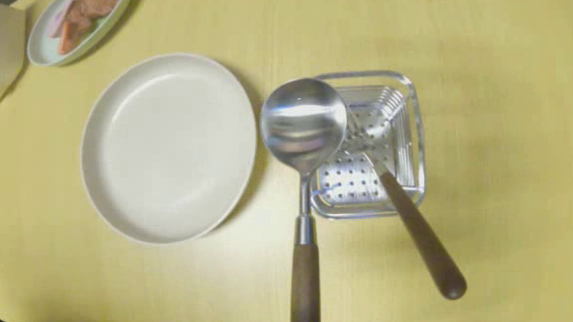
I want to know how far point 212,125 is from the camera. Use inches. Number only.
12.4
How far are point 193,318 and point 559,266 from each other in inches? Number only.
16.5
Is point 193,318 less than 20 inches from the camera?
yep
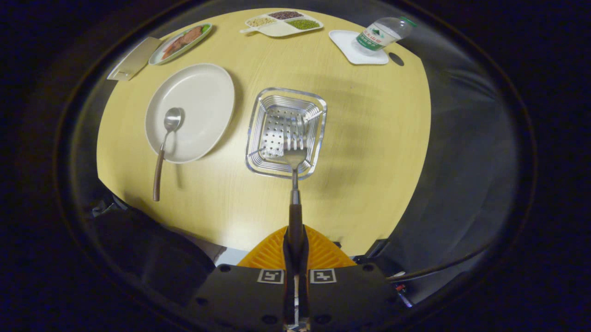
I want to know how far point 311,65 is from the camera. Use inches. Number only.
8.6
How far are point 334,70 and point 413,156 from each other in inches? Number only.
11.4
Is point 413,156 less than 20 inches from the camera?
yep
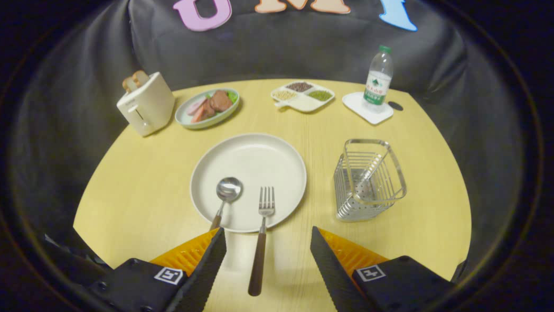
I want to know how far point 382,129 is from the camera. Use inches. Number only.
15.1
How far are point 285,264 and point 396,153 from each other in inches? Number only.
13.5
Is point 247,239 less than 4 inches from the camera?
nope
